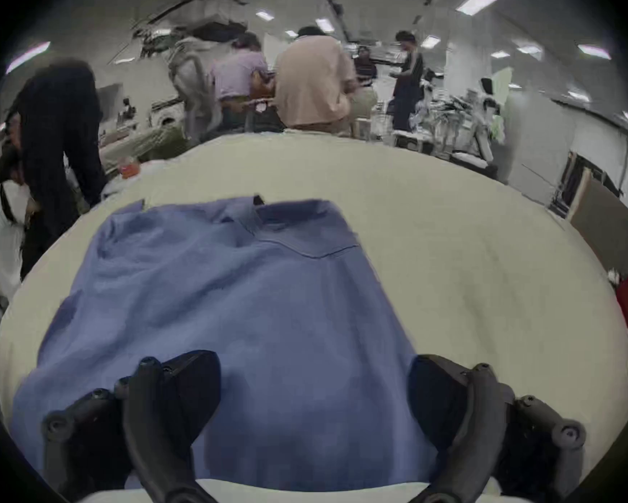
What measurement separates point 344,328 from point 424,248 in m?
0.144

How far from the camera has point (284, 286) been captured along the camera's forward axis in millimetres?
162

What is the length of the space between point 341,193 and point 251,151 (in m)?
0.339

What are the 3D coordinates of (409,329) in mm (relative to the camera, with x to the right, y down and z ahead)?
(73, 59, 138)

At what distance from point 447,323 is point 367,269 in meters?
0.084

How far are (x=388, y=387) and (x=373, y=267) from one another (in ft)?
0.364

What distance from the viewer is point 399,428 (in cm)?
7.6

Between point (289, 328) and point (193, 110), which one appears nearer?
point (289, 328)

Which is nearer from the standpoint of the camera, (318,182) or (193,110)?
(318,182)

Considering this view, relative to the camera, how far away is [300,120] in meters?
0.941

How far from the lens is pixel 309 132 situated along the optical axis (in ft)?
3.257

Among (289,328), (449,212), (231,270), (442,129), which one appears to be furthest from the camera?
(442,129)

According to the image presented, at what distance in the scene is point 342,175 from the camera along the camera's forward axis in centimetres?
37.4

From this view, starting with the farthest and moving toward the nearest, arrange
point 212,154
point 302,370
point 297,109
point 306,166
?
point 297,109, point 212,154, point 306,166, point 302,370

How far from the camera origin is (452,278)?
0.592 ft

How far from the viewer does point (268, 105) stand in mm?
1105

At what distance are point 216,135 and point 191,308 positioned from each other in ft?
4.557

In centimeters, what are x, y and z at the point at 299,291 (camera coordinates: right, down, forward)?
(-1.1, 3.1, 16.0)

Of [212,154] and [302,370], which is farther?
[212,154]

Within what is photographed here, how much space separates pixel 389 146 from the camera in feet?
2.226

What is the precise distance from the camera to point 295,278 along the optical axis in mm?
168

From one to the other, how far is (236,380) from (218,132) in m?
1.479

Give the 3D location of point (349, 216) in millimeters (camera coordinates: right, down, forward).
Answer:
(45, -45, 258)
